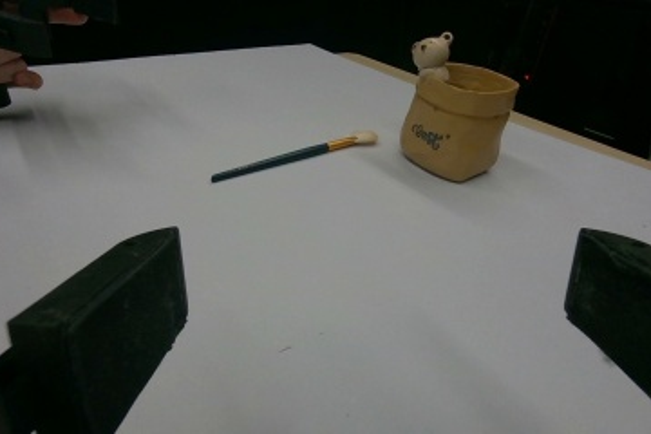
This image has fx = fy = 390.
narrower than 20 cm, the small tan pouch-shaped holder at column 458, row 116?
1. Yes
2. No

1

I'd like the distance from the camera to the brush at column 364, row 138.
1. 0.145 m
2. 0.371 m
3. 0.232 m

2

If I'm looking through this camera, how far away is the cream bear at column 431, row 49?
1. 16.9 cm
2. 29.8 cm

2

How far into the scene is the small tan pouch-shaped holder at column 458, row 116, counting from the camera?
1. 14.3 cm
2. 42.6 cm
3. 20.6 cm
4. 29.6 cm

4

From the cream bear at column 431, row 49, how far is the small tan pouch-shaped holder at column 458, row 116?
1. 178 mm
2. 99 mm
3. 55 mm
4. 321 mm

3

